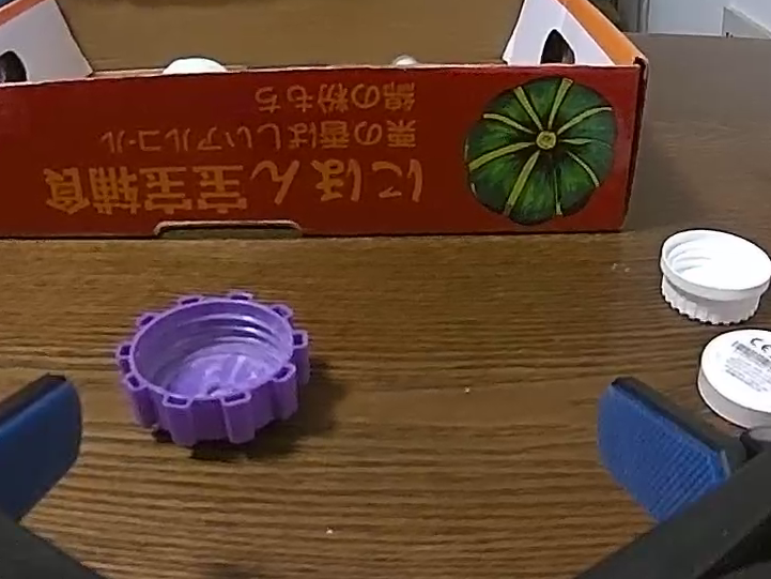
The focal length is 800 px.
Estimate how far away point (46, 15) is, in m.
0.486
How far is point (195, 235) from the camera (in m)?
0.324
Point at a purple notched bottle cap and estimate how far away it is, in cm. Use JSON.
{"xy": [206, 367], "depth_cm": 23.0}
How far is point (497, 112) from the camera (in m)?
0.289
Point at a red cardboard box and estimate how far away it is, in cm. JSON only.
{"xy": [40, 121], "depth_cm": 29.8}
